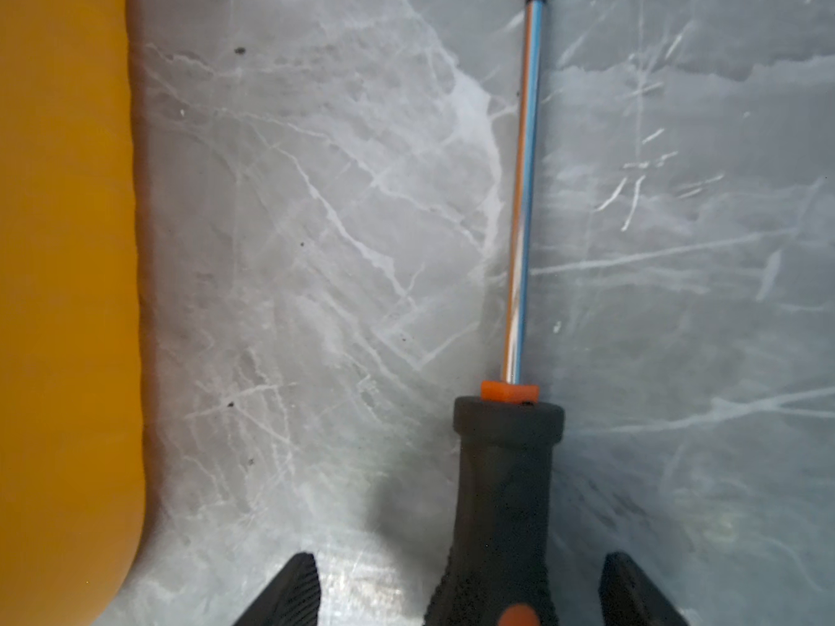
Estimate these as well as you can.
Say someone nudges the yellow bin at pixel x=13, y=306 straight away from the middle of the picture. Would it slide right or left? left
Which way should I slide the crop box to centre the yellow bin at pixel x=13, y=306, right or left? left
